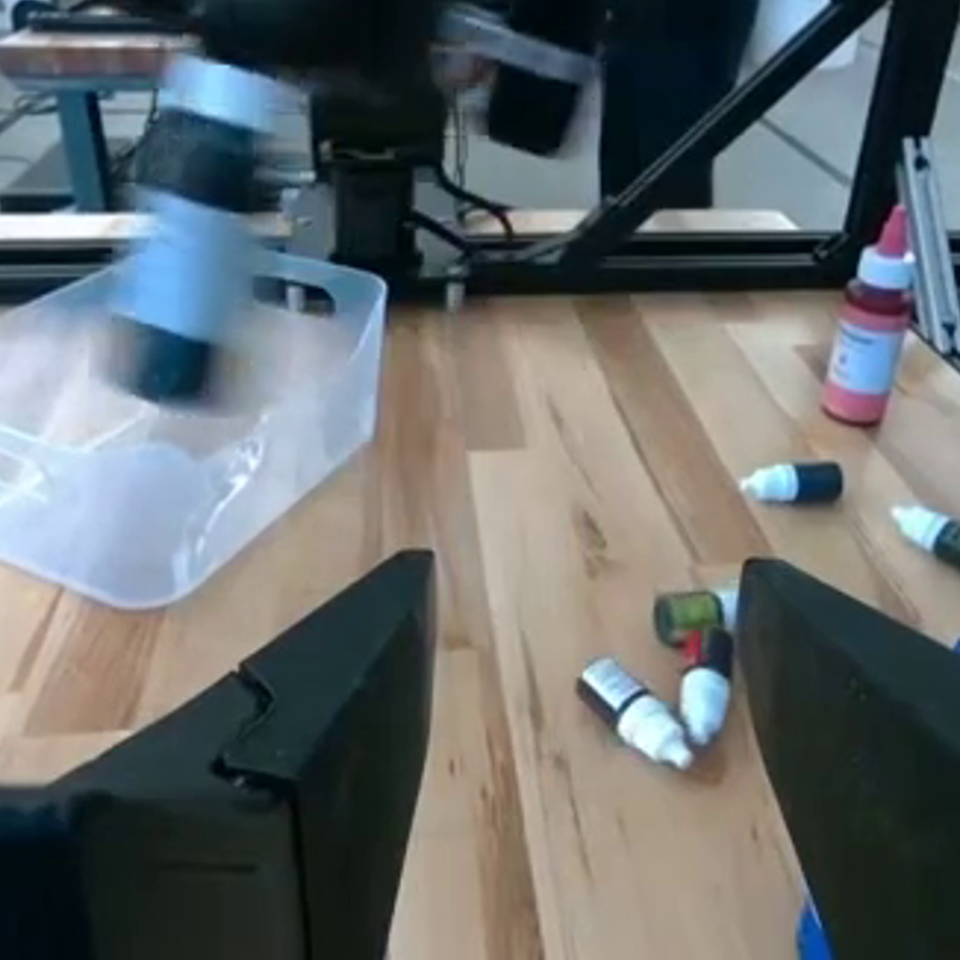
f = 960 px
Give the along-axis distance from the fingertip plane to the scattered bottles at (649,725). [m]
About 0.183 m.
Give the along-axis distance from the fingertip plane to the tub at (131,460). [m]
About 0.232 m.
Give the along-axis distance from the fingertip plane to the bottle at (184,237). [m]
About 0.170 m.
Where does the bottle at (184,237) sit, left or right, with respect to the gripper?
Left.
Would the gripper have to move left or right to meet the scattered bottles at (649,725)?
Right.
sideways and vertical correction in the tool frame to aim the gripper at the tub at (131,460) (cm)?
Left: 15.5 cm, then down: 7.3 cm.
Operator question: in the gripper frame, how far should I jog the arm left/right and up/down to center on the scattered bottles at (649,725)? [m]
Right: 0.035 m, then down: 0.153 m.
